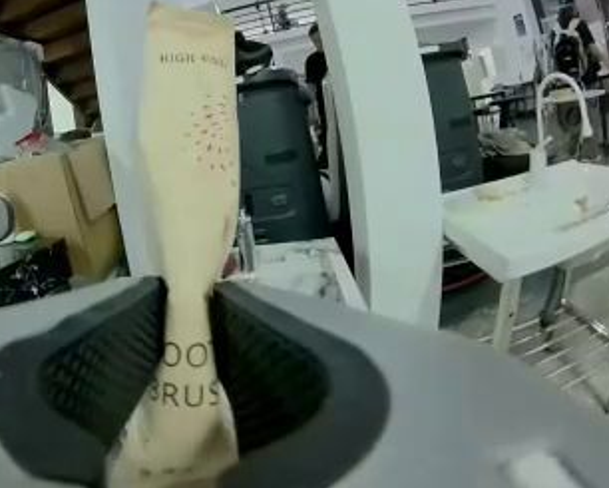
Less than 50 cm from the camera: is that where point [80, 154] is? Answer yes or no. No
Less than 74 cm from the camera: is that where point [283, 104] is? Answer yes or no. No
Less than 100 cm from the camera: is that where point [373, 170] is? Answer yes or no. Yes
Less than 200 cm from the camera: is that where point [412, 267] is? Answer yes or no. Yes
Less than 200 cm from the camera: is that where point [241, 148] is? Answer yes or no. Yes
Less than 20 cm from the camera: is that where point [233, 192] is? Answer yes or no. Yes
